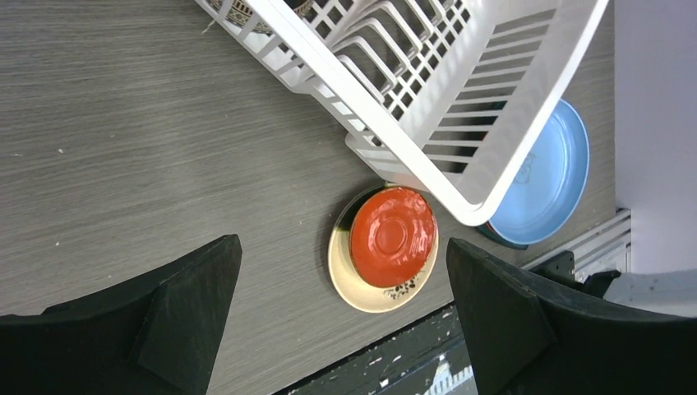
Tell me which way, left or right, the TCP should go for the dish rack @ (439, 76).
right
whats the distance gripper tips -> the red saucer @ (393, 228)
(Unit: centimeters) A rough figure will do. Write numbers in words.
twenty-seven centimetres
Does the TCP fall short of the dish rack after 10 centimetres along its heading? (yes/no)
yes
